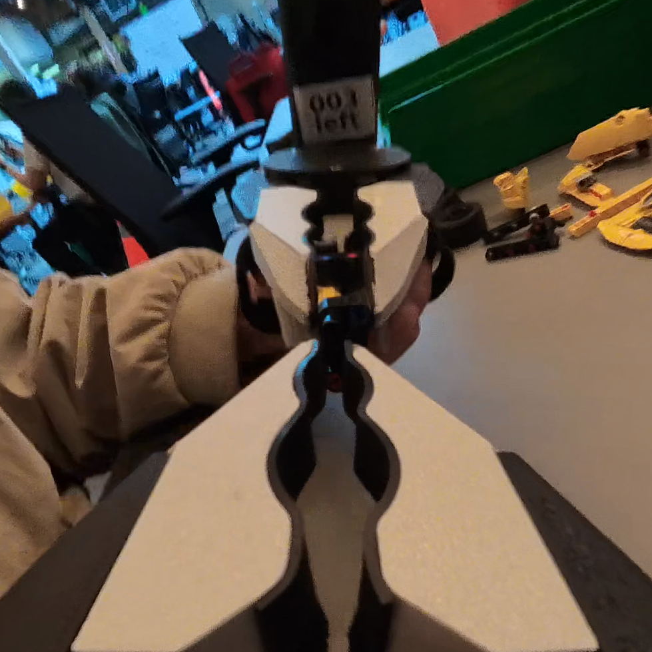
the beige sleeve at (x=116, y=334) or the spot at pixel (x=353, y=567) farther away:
The beige sleeve at (x=116, y=334)
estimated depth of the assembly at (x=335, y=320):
15.3 centimeters
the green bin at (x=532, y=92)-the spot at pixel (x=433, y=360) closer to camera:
The spot at pixel (x=433, y=360)
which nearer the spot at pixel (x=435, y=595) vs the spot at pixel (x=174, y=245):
The spot at pixel (x=435, y=595)
